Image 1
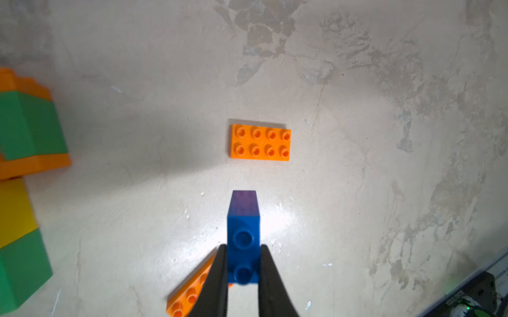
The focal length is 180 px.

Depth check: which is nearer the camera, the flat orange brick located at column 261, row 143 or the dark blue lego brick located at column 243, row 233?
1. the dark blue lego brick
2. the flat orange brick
1.
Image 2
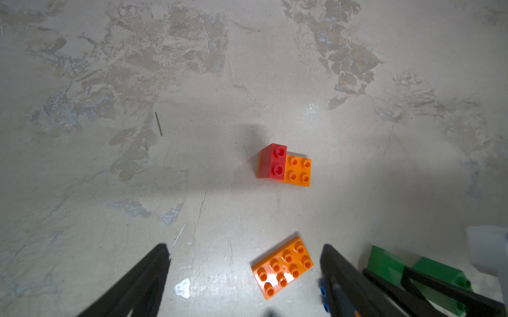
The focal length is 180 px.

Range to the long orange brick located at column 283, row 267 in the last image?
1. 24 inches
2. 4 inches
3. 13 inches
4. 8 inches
4.
